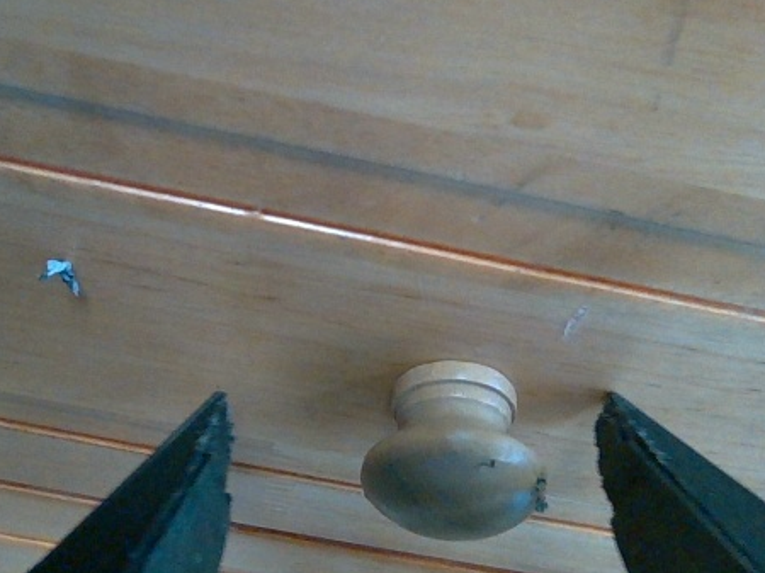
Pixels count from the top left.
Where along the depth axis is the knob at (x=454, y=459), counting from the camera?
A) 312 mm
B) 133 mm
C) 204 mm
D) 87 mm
D) 87 mm
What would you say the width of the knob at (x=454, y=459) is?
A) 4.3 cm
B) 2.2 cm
B) 2.2 cm
